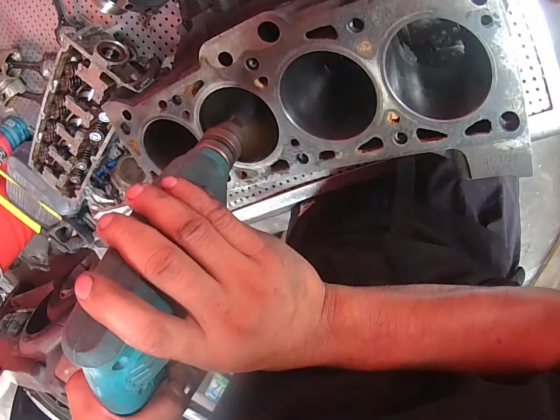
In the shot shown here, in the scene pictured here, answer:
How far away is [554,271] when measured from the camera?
122.3cm

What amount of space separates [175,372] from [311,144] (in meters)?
0.201

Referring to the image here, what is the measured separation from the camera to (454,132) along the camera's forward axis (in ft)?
0.743

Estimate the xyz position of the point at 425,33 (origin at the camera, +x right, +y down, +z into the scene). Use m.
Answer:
(0.192, -0.236, 0.404)

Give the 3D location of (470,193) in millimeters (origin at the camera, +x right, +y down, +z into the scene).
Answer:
(246, -27, 417)

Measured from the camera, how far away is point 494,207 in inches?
15.92

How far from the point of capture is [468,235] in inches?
15.25

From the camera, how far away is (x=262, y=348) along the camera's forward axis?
0.183 m

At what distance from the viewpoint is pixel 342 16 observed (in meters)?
0.203

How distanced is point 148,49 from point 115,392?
21.70 inches

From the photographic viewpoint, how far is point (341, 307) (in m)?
0.216

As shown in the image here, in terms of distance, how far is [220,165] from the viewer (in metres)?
0.240

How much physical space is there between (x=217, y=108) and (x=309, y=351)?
21.5 cm

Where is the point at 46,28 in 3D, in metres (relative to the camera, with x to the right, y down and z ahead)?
(-0.446, -0.379, 0.533)

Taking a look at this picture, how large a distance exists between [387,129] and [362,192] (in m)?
0.344

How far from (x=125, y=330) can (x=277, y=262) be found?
0.285ft

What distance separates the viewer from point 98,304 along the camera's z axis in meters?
0.138
